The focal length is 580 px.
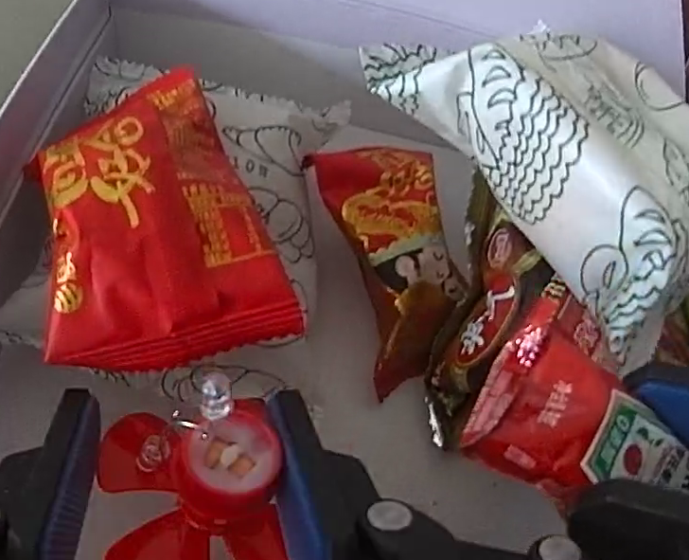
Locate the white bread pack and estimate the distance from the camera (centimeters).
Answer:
[572,152], 11.6 centimeters

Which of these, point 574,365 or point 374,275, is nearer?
point 574,365

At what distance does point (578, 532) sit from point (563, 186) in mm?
69

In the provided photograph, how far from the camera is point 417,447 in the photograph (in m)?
0.164

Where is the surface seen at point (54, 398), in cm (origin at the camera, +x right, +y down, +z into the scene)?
(-7.8, 3.4, 14.3)

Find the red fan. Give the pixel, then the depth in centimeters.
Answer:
[203,497], 9.5 centimeters

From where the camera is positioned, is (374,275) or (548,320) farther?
(374,275)

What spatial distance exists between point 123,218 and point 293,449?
0.184 feet

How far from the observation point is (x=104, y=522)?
132 mm

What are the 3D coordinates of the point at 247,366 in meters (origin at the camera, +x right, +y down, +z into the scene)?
(-0.024, 0.021, 0.142)

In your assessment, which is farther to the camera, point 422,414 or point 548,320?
point 422,414

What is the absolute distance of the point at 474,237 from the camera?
0.161 m

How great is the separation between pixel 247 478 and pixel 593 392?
0.063m

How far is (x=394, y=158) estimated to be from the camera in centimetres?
17.2

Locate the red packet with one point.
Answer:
(165, 227)

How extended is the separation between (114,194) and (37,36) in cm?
46.7

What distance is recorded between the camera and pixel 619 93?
0.125 metres

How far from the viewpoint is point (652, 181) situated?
109 millimetres

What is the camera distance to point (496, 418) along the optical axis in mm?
95

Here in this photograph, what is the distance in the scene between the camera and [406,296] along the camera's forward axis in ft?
0.515
